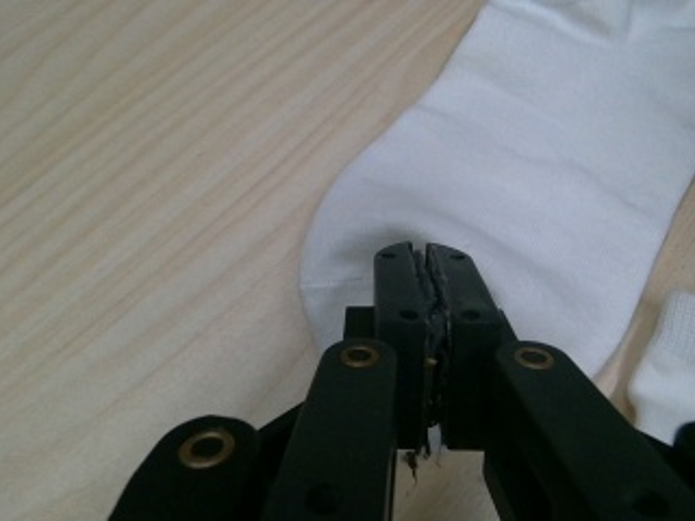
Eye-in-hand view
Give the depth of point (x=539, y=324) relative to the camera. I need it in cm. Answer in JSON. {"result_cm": 9.8}
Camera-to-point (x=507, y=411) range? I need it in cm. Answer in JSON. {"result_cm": 6.5}
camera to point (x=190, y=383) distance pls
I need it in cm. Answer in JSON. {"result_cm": 11.8}
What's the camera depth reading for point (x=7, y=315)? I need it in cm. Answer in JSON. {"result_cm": 12.7}
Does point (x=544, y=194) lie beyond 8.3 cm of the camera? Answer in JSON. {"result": true}
